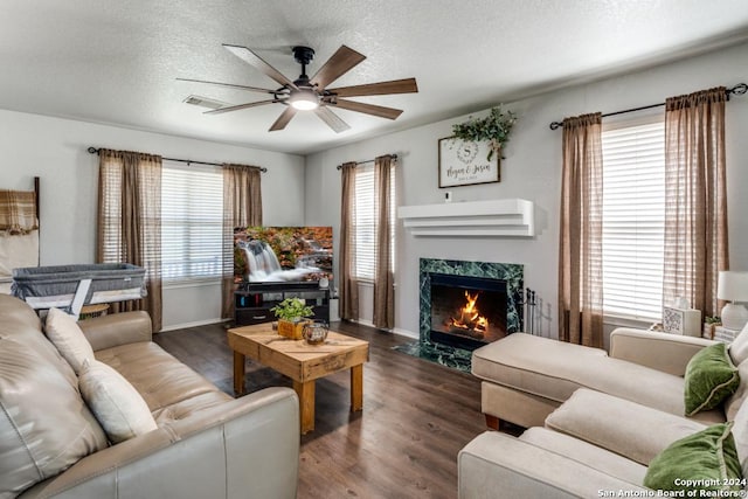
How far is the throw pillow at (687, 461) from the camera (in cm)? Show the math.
Opposite edges: (643, 478), (743, 478)
Actual span ≈ 27.4 cm
Span in the image = 743 - 643 = 100 px
Focal length ≈ 390 px
Depth = focal length * actual span / span in the image = 390 * 27.4 / 100 = 106.9 cm
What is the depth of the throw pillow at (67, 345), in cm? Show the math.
Opposite edges: (48, 310), (88, 362)
Actual span ≈ 32.9 cm
Span in the image = sqrt((88 - 48)^2 + (362 - 310)^2) = 66 px
Depth = focal length * actual span / span in the image = 390 * 32.9 / 66 = 194.4 cm
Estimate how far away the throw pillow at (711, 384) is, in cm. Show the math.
Opposite edges: (711, 344), (711, 410)
Actual span ≈ 29.8 cm
Span in the image = 410 - 344 = 66 px
Depth = focal length * actual span / span in the image = 390 * 29.8 / 66 = 176.1 cm
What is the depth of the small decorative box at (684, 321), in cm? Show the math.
Opposite edges: (662, 321), (701, 321)
Actual span ≈ 26.6 cm
Span in the image = 701 - 662 = 39 px
Depth = focal length * actual span / span in the image = 390 * 26.6 / 39 = 266.0 cm
